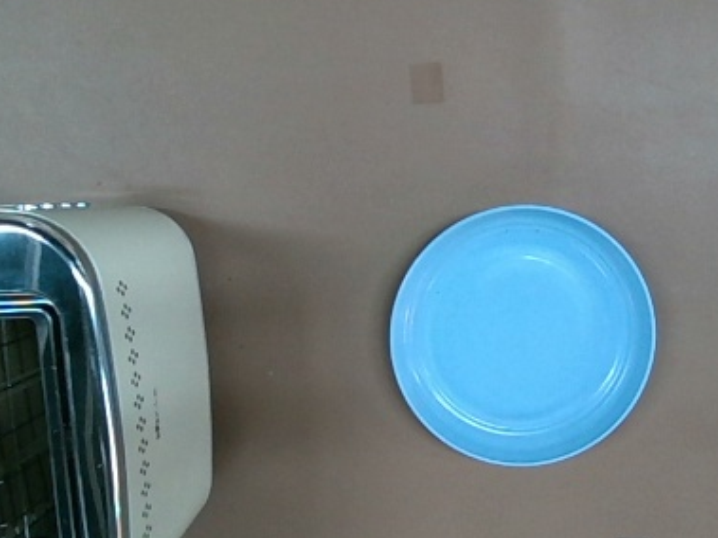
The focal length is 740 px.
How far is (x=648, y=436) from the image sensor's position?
55.4 cm

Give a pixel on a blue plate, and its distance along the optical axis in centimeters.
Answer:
[523,334], 54.8 centimeters

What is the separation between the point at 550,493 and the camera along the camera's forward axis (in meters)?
0.566

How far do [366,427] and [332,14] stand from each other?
311 mm

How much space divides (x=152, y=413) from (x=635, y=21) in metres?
0.426

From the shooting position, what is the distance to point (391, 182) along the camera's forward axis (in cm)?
55.1

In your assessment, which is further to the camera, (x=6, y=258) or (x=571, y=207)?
(x=571, y=207)

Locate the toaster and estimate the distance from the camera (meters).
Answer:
(131, 370), 0.425 meters

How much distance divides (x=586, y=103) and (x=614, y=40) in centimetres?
5.0

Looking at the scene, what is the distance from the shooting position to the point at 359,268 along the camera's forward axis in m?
0.561

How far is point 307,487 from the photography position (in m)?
0.584

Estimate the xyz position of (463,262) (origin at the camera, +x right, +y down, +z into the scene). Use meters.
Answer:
(0.078, -0.005, 0.542)

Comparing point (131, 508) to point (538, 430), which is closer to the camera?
point (131, 508)

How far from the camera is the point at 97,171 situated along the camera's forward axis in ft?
1.870

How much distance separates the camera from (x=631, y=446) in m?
0.556

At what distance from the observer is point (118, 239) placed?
1.469 feet

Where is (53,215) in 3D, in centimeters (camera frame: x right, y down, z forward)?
(-16.1, -2.8, 41.2)

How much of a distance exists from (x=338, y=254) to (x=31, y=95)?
25.1cm
